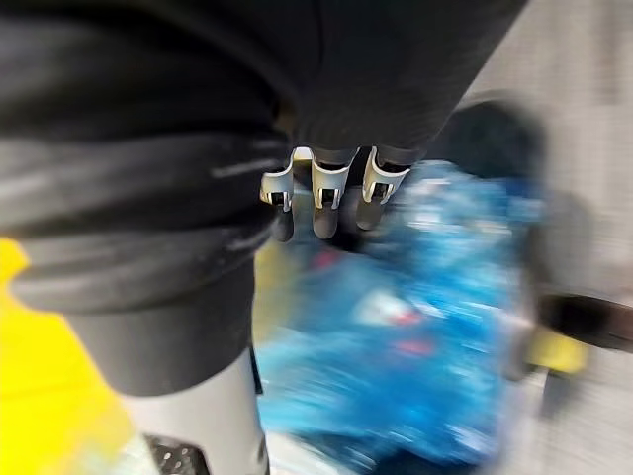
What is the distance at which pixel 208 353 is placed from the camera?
0.186 ft

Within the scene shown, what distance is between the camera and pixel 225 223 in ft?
0.17

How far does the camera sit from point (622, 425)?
0.37 meters

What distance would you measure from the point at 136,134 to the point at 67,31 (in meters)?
0.01

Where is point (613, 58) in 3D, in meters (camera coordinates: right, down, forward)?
(0.479, -0.300, 0.449)

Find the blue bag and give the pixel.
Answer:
(425, 336)

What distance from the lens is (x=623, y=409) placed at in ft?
1.24

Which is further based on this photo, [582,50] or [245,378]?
[582,50]

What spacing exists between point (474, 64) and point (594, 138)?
58.1 cm

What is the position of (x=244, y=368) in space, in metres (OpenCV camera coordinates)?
(-0.014, 0.026, 0.065)

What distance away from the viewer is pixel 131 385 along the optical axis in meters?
0.05

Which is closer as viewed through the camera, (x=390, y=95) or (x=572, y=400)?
(x=390, y=95)

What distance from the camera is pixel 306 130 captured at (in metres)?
0.08

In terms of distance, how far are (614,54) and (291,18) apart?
0.69 metres

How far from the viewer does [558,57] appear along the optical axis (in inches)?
19.89

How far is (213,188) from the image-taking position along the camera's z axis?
0.05 meters

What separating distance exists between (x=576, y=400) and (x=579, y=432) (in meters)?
0.04
